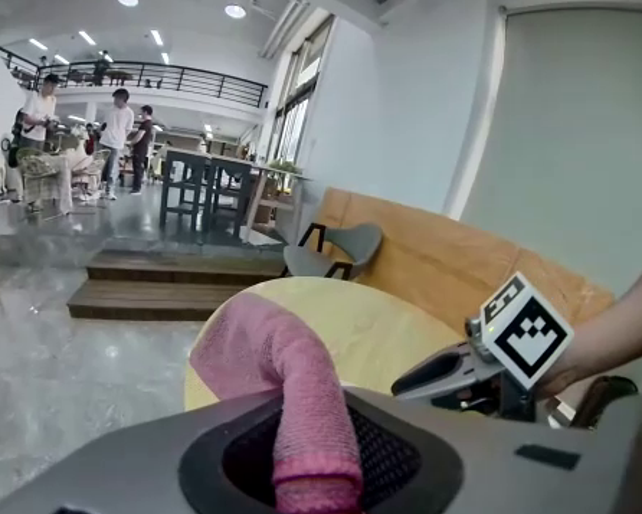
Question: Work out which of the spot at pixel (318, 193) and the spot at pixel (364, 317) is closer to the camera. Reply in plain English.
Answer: Of the two, the spot at pixel (318, 193) and the spot at pixel (364, 317), the one nearest the camera is the spot at pixel (364, 317).

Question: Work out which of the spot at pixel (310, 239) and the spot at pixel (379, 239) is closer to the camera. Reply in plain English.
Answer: Of the two, the spot at pixel (310, 239) and the spot at pixel (379, 239), the one nearest the camera is the spot at pixel (379, 239).

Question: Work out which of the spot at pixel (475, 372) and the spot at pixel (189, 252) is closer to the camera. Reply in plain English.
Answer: Of the two, the spot at pixel (475, 372) and the spot at pixel (189, 252), the one nearest the camera is the spot at pixel (475, 372).

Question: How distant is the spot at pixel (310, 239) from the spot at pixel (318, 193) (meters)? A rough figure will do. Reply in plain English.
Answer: The direct distance between the spot at pixel (318, 193) and the spot at pixel (310, 239) works out to 0.7 meters.

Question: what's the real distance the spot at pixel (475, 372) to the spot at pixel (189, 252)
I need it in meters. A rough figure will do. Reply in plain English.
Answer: The spot at pixel (189, 252) lies at a distance from the spot at pixel (475, 372) of about 2.0 meters.

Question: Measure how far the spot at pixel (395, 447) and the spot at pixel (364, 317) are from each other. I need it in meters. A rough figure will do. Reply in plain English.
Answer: Taking depth into account, the spot at pixel (395, 447) and the spot at pixel (364, 317) are 0.4 meters apart.

